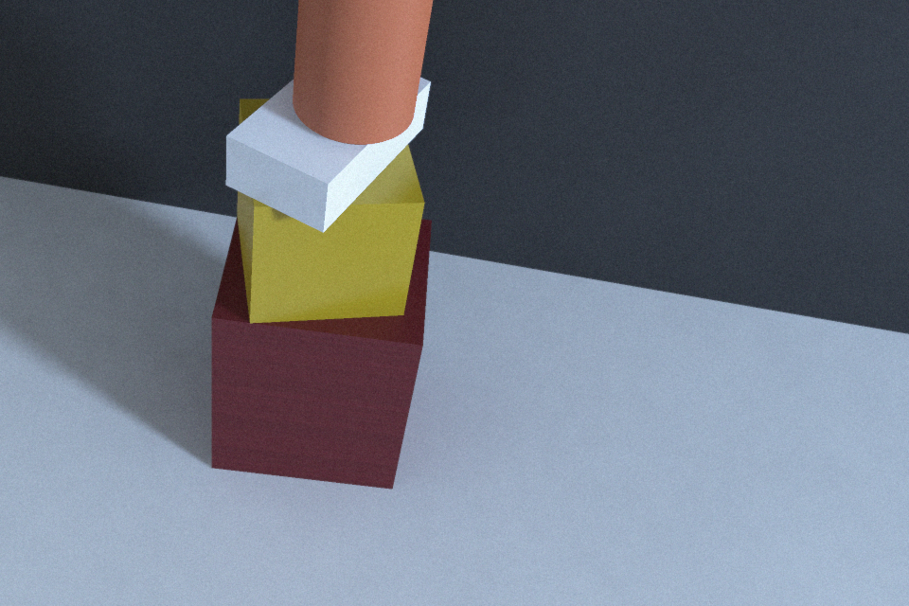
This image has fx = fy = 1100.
[INFO] farther one between the surface at (590, 96) and the surface at (285, 363): The surface at (590, 96)
[INFO] camera-to-surface at (22, 338) distance: 440 mm
[INFO] depth to the surface at (234, 525): 399 mm
[INFO] dist the surface at (285, 363) to the surface at (234, 525): 72 mm
[INFO] depth reading for the surface at (327, 335): 357 mm
[INFO] depth to the surface at (5, 255): 469 mm
[INFO] the surface at (851, 95) depth from viewpoint: 432 mm
[INFO] measured distance the surface at (851, 95) to the surface at (22, 338): 344 mm
